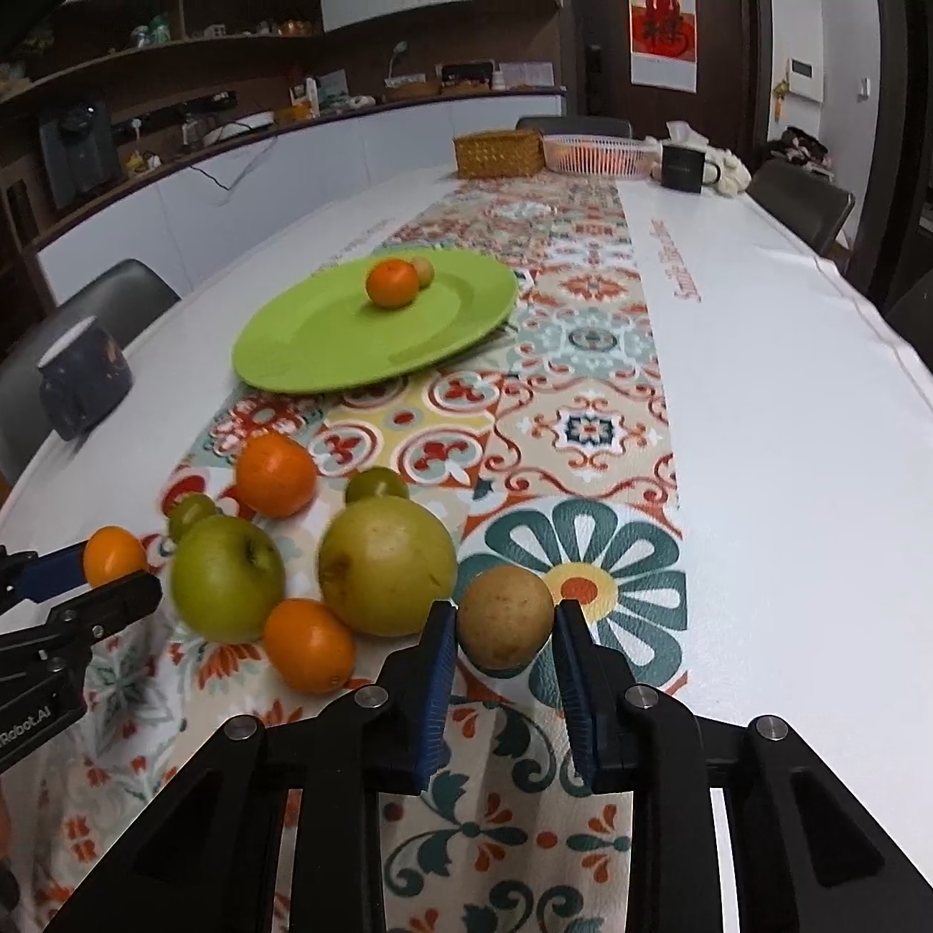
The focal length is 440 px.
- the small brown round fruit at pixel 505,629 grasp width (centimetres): 2.5
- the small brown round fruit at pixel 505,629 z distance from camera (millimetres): 106
